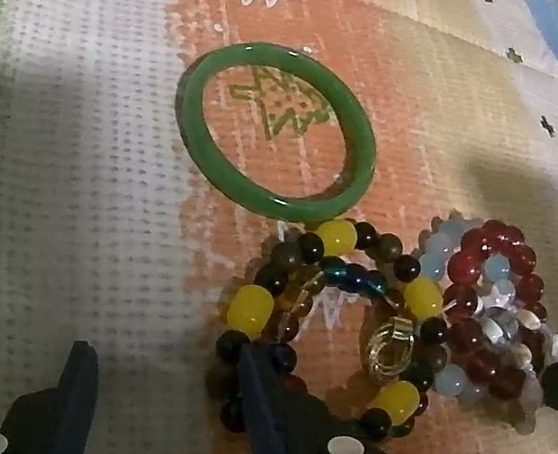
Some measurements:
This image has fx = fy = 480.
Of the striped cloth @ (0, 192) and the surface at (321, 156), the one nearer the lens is the striped cloth @ (0, 192).
